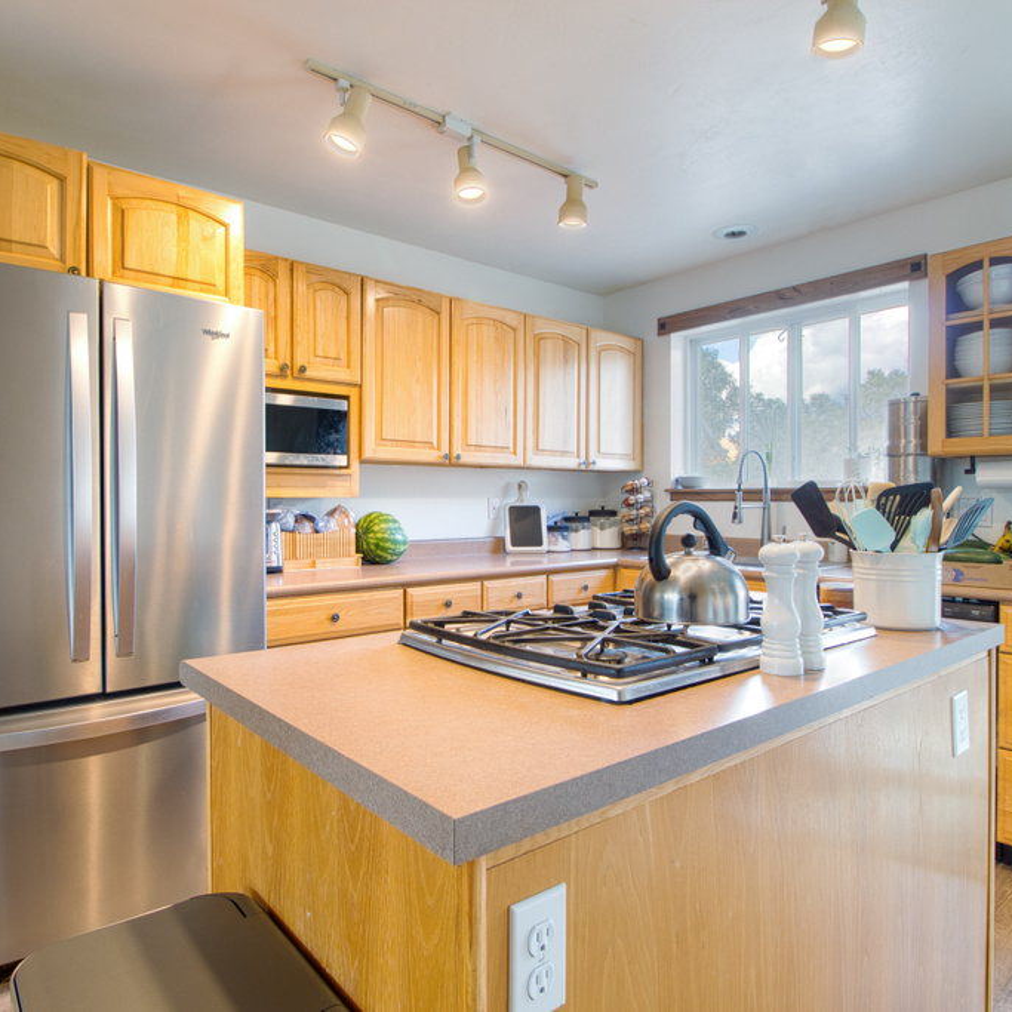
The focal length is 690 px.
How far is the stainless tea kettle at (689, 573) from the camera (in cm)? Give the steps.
Opposite edges: (691, 502), (691, 624)
True size ≈ 21.6 cm
Apparent size = 624 - 502 = 122 px
Depth = focal length · true size / apparent size = 690 · 21.6 / 122 = 122.2 cm
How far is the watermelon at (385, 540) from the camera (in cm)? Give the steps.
Opposite edges: (355, 539), (408, 539)
True size ≈ 23.6 cm
Apparent size = 408 - 355 = 53 px
Depth = focal length · true size / apparent size = 690 · 23.6 / 53 = 307.2 cm
